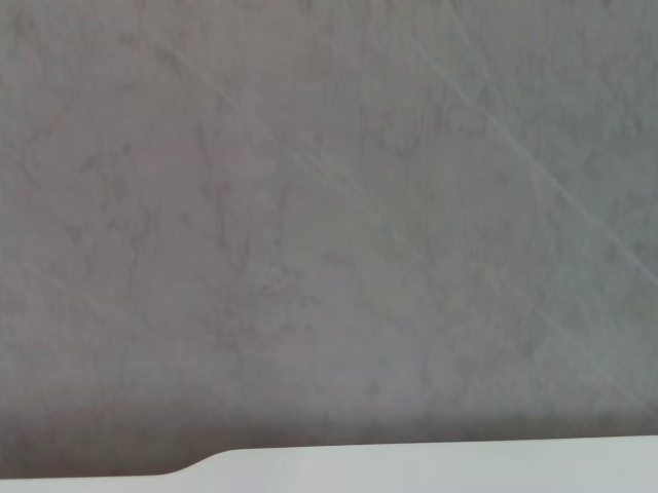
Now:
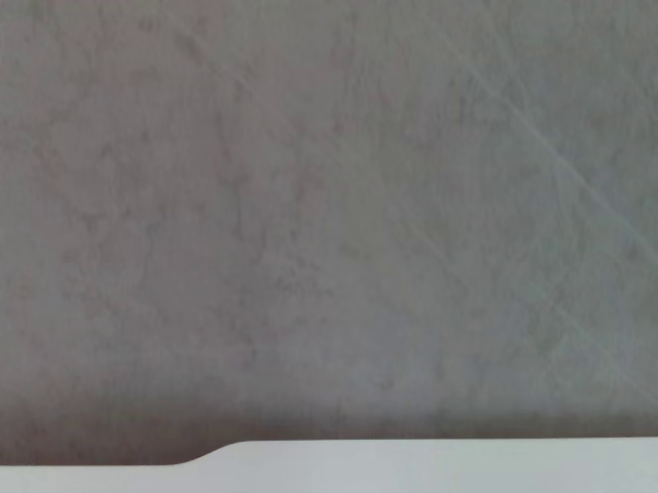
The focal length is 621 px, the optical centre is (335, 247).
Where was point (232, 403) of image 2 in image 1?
[220, 411]
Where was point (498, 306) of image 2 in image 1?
[480, 310]
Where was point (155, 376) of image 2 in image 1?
[143, 386]
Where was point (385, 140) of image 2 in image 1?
[364, 148]
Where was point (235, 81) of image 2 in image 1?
[216, 93]
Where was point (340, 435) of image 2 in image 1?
[328, 442]
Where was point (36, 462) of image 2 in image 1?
[26, 475]
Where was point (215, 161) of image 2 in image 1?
[198, 172]
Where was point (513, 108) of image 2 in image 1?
[489, 115]
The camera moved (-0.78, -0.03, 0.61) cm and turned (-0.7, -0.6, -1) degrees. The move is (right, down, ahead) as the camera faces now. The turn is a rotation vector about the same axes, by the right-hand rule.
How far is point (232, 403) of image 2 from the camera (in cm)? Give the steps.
Match in image 1: (220, 411)
Lens distortion: small
Corrected for the turn = (220, 411) rotated by (0.7, 0.6, 1) degrees = (224, 401)
Disparity in x = 224 - 232 = -8 px, too small to triangulate
Depth by eye ≈ 51.1 cm
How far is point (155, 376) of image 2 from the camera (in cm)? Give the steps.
Match in image 1: (143, 386)
Lens distortion: small
Corrected for the turn = (143, 386) rotated by (0.7, 0.6, 1) degrees = (148, 374)
Disparity in x = 148 - 155 = -7 px, too small to triangulate
Depth by eye ≈ 50.5 cm
